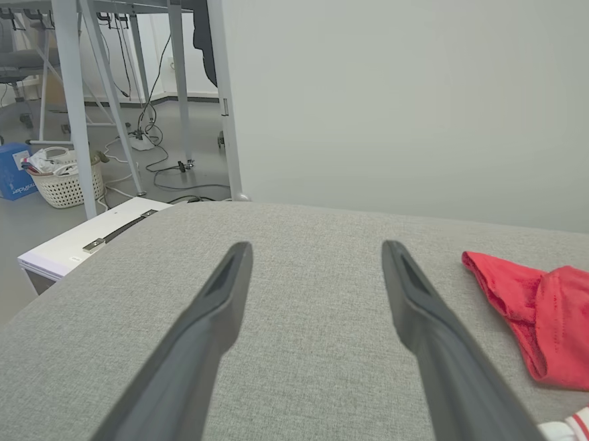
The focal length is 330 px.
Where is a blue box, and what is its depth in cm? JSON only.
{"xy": [5, 170], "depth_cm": 125.1}
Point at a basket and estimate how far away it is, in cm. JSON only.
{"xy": [58, 183], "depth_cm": 119.3}
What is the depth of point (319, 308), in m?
0.280
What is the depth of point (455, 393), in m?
0.061
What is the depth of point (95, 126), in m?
2.308
